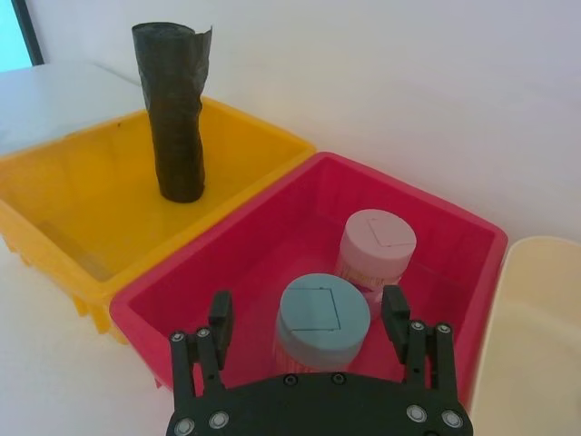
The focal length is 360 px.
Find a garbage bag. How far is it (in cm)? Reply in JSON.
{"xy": [172, 54], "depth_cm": 27.4}
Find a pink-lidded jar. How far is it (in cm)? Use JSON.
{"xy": [378, 241], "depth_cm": 24.4}
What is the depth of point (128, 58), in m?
0.569
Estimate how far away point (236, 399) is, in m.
0.105
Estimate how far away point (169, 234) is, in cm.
33.5
